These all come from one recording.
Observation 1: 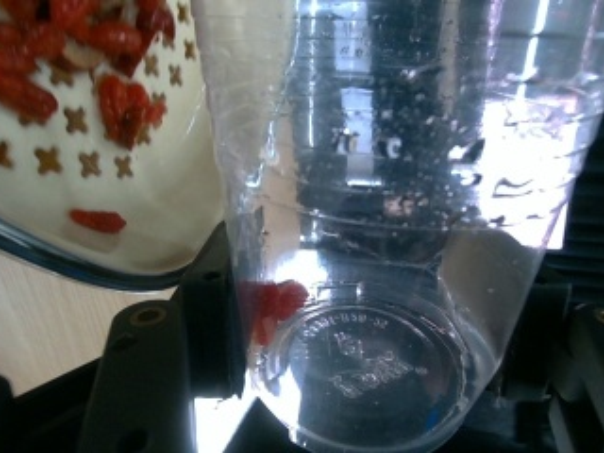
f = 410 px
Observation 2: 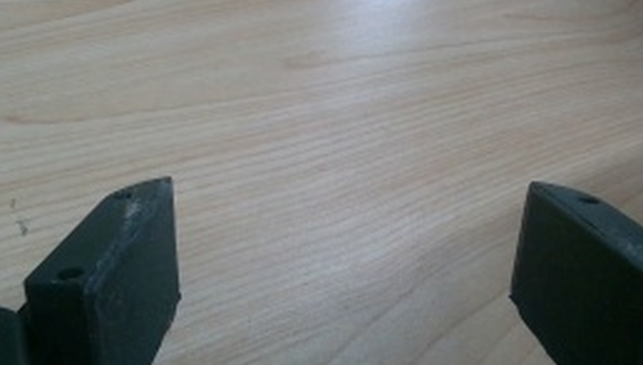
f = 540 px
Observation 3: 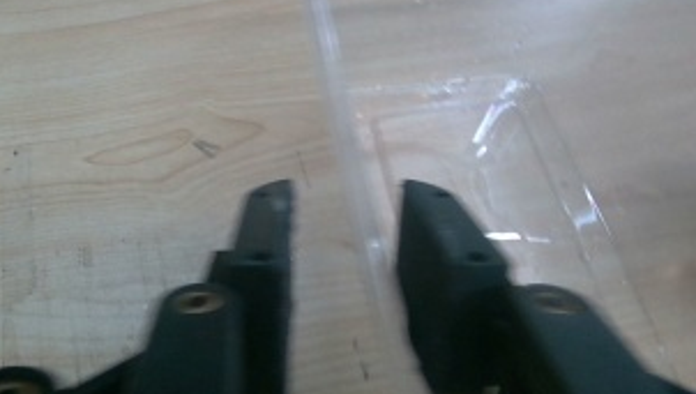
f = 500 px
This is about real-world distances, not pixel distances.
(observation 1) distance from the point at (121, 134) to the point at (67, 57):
0.9 inches
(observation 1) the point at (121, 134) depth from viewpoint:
4.4 inches
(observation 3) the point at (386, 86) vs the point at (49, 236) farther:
The point at (386, 86)
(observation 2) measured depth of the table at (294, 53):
7.8 inches
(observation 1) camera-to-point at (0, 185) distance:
3.3 inches
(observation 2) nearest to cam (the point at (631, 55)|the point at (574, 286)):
The point at (574, 286)
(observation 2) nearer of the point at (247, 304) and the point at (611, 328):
The point at (611, 328)
